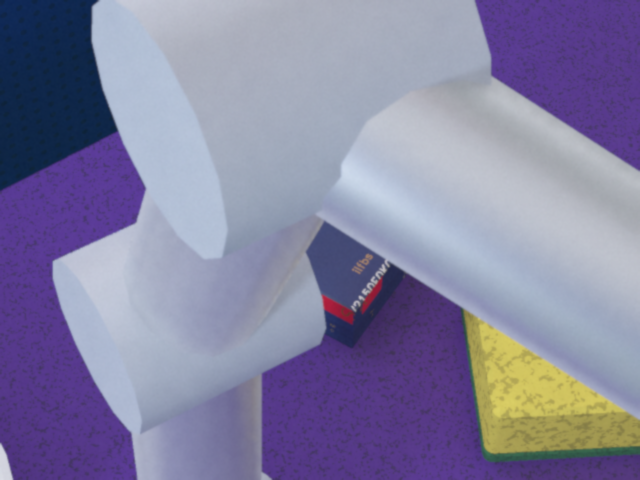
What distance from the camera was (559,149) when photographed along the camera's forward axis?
0.971 feet

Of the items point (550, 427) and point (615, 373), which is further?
point (550, 427)

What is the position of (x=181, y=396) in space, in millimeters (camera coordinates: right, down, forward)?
(-37, 41, 429)

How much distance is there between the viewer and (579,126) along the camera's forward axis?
0.729m

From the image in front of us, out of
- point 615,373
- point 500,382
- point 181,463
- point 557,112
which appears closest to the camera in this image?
point 615,373

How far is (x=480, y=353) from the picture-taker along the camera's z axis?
0.622 meters

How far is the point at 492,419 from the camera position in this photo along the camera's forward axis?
0.604 m

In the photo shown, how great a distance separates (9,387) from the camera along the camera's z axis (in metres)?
0.641

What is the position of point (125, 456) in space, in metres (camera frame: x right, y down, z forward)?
(-0.075, 0.083, 0.624)

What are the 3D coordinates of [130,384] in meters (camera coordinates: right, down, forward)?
(-0.049, 0.037, 0.419)

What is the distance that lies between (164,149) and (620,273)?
0.086 m

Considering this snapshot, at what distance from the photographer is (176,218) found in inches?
12.27

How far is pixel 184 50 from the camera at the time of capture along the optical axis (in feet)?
0.905

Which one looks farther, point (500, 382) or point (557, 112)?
point (557, 112)

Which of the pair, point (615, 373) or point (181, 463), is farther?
point (181, 463)

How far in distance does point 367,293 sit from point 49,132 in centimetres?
43.4

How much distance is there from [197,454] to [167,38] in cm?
22.2

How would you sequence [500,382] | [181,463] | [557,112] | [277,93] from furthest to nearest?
[557,112], [500,382], [181,463], [277,93]

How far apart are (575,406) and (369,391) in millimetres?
87

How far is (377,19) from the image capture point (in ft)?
0.939

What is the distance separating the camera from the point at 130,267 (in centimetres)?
40.7

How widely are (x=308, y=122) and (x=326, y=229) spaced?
1.225ft

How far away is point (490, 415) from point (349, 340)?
7.4 centimetres
